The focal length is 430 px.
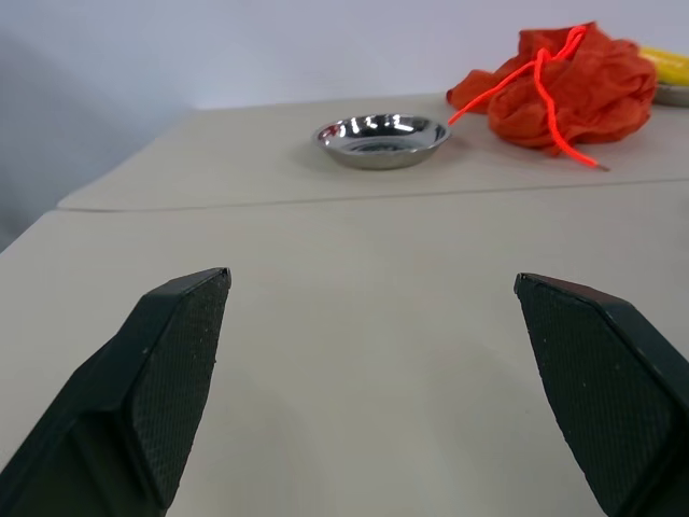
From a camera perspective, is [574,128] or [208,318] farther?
[574,128]

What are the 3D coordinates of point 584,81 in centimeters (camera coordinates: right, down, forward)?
(23.0, -17.2, 40.2)

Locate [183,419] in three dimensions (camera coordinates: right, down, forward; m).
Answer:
(-0.028, 0.028, 0.074)

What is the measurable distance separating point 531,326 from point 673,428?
4.0 cm

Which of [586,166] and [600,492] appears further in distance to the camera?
[586,166]

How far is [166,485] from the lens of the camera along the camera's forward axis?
0.221 ft

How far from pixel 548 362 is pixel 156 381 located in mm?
75

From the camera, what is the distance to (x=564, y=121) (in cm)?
40.6

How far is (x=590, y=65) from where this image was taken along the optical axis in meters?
0.398

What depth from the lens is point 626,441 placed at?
0.064 meters

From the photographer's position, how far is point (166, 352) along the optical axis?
0.068 meters

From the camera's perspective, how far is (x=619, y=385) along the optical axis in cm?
6.7

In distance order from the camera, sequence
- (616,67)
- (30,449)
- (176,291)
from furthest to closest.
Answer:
(616,67) > (176,291) > (30,449)

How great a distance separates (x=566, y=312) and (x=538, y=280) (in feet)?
0.043

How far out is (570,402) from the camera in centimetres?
7.8

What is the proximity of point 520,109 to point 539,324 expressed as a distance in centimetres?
40.2

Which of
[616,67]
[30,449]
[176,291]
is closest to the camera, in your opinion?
[30,449]

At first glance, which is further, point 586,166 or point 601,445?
point 586,166

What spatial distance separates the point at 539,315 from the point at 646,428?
3.4 cm

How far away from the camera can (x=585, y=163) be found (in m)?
0.405

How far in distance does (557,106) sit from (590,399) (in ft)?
1.396

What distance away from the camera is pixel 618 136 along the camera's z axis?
0.420m

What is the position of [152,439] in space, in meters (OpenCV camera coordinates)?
(-0.029, 0.027, 0.063)
